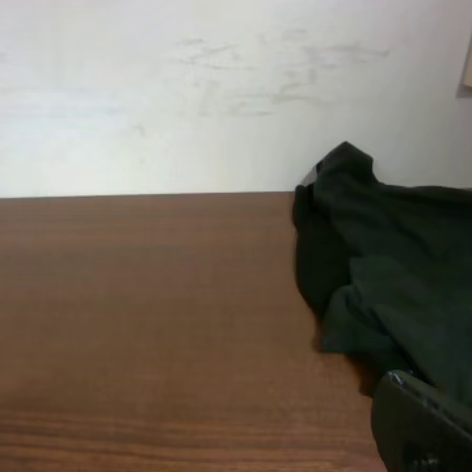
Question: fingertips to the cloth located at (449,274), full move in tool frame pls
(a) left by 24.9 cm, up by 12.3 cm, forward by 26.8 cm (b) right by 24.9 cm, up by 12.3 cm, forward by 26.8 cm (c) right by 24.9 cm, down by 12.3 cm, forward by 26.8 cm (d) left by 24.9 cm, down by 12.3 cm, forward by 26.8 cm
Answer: c

